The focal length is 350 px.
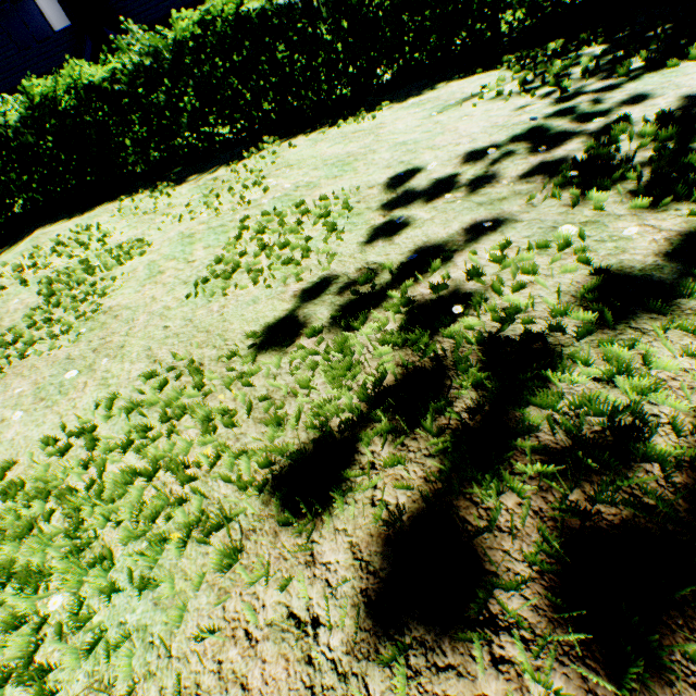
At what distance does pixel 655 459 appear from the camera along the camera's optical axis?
1132 millimetres

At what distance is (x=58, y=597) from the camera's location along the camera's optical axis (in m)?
1.46

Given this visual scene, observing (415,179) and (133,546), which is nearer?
(133,546)

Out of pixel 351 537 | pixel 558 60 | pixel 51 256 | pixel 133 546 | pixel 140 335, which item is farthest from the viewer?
pixel 51 256

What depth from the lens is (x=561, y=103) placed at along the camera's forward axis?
3.68m

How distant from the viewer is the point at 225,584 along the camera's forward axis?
4.42 feet

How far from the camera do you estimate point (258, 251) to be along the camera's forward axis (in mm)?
3449

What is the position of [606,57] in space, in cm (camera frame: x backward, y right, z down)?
(-442, 328, -369)

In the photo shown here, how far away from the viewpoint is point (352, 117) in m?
6.47

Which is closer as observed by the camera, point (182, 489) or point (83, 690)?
point (83, 690)

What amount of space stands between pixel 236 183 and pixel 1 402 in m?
4.18

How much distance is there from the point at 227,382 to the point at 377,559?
4.65ft

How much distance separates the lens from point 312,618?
1.18 meters

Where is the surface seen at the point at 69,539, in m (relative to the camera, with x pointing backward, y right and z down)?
(-1.66, -1.33, 0.91)

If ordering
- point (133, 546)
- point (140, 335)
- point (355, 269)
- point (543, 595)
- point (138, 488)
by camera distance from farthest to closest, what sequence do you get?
point (140, 335) → point (355, 269) → point (138, 488) → point (133, 546) → point (543, 595)

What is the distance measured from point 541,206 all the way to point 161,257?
4.12 m

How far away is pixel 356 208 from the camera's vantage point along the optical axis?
11.5ft

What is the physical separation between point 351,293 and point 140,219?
5.83 meters

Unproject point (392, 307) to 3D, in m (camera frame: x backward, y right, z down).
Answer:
(-2.16, 0.27, -0.25)

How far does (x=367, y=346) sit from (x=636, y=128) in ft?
9.42

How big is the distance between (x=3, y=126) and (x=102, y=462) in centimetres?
1065

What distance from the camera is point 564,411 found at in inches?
53.4

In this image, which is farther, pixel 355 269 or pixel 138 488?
pixel 355 269
